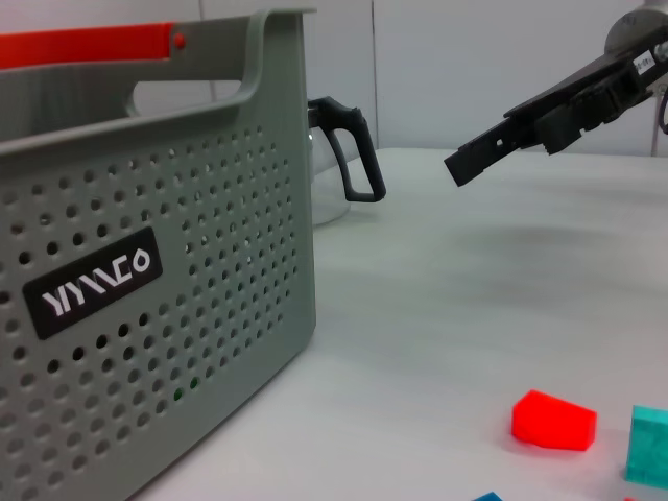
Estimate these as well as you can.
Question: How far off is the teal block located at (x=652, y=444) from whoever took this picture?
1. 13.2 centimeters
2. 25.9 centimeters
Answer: 2.

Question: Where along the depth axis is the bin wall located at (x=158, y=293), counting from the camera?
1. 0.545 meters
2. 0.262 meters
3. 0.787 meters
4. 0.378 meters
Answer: 2.

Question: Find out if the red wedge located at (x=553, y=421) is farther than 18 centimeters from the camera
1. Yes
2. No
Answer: 1.

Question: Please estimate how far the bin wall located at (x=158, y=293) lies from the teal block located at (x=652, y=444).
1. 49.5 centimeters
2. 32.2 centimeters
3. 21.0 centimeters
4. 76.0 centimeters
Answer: 3.

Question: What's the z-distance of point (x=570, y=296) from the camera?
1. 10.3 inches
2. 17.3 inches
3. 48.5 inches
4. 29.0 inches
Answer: 2.

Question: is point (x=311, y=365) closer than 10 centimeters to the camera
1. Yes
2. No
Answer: 2.

